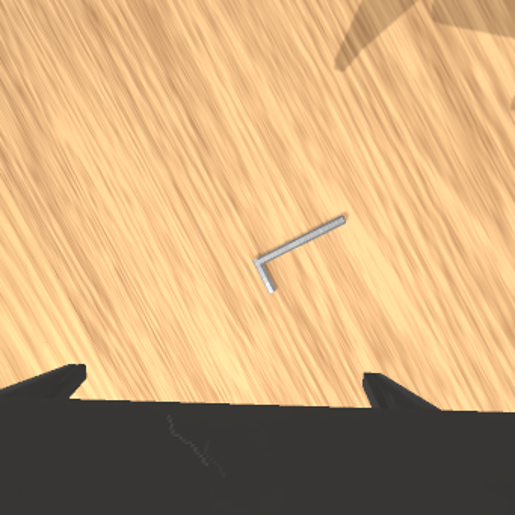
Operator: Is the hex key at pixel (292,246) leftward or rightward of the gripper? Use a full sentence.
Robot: With respect to the fingers, the hex key at pixel (292,246) is located on the right.
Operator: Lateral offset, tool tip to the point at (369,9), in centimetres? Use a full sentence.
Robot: Relative to the jaws, the side-to-side position of the point at (369,9) is 5.7 centimetres to the right.
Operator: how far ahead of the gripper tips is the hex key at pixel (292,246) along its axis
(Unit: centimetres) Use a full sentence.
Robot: The along-axis distance from the fingertips to the hex key at pixel (292,246) works out to 11.4 centimetres.
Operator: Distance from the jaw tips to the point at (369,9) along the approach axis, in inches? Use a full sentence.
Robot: Measured along the approach axis, the fingertips are short of the point at (369,9) by 4.6 inches.
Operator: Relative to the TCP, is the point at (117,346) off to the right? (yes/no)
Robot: no
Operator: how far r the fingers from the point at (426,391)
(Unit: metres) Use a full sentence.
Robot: The straight-line distance between the gripper tips and the point at (426,391) is 0.145 metres.
